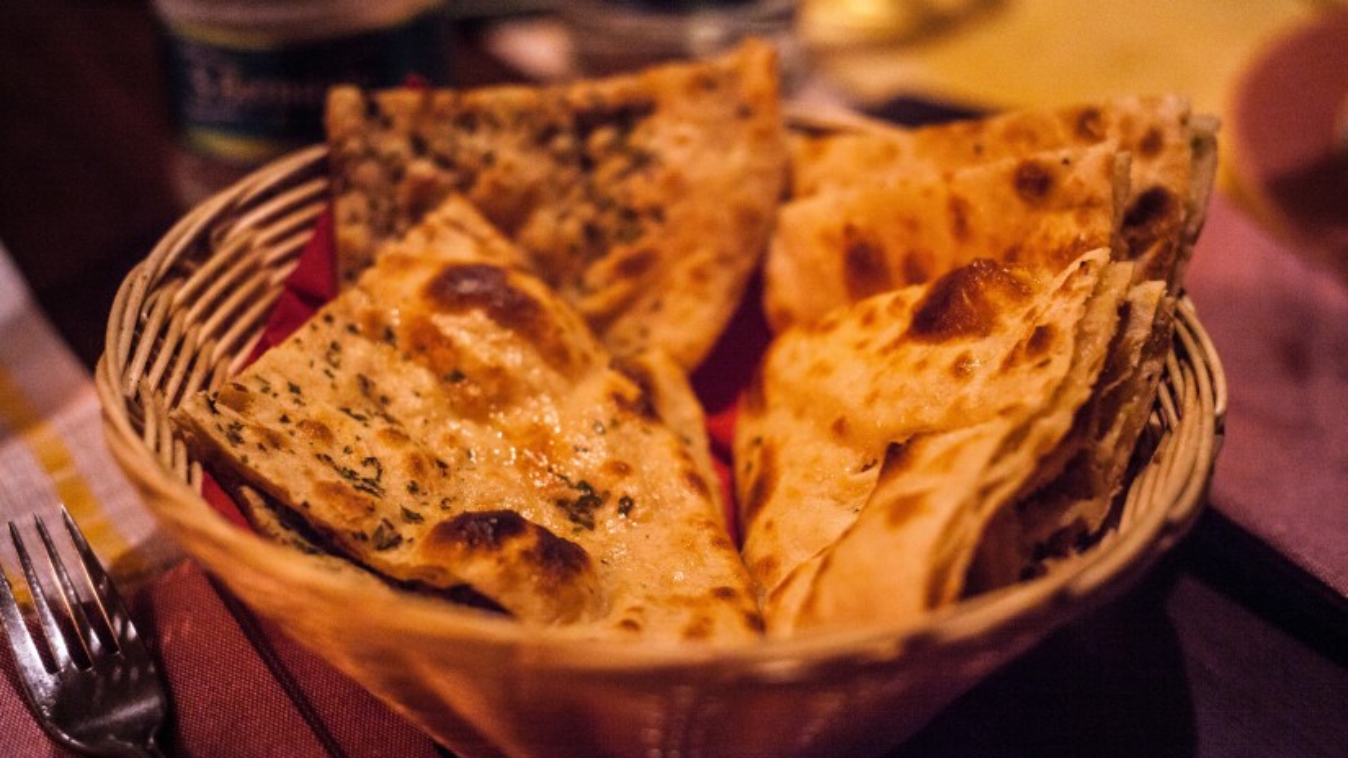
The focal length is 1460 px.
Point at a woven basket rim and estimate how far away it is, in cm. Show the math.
Position in the image: (642, 652)
Edges: (111, 440), (1133, 579)
Apparent size = √((1133 - 111)² + (579 - 440)²) = 1031 px
Real size ≈ 18.3 cm
Distance = focal length × real size / apparent size = 1460 × 18.3 / 1031 = 25.9 cm
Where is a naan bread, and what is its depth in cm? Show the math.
Position in the image: (489, 451)
Edges: (268, 353), (744, 569)
Apparent size = √((744 - 268)² + (569 - 353)²) = 523 px
Real size ≈ 12.2 cm
Distance = focal length × real size / apparent size = 1460 × 12.2 / 523 = 34.1 cm
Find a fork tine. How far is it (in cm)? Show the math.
Position in the image: (41, 605)
Edges: (10, 521), (64, 667)
Apparent size = √((64 - 10)² + (667 - 521)²) = 156 px
Real size ≈ 3.4 cm
Distance = focal length × real size / apparent size = 1460 × 3.4 / 156 = 31.8 cm
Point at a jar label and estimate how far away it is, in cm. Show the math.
Position in the image: (286, 82)
Edges: (172, 105), (446, 49)
Apparent size = √((446 - 172)² + (105 - 49)²) = 280 px
Real size ≈ 8.6 cm
Distance = focal length × real size / apparent size = 1460 × 8.6 / 280 = 44.8 cm
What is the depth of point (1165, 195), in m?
0.360
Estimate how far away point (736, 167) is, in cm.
42.9
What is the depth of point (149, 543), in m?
0.362
